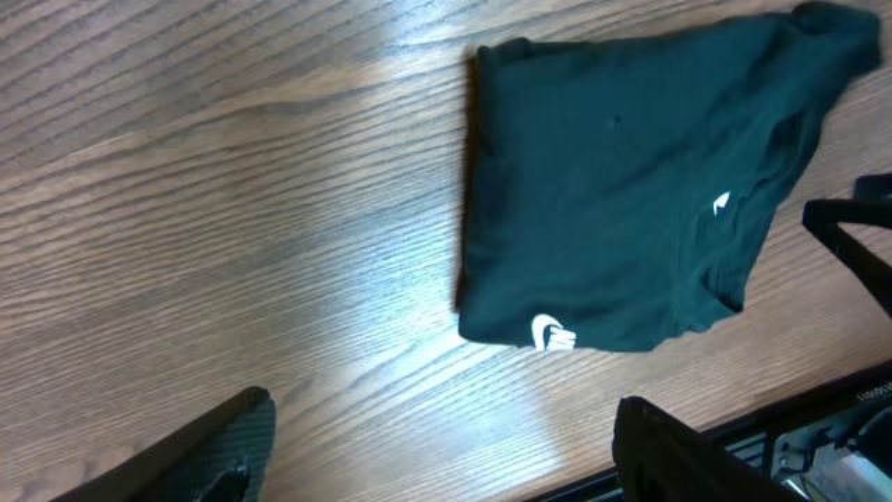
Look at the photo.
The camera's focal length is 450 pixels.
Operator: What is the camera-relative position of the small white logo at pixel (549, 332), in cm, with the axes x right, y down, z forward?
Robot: [6.2, 4.9, 27.8]
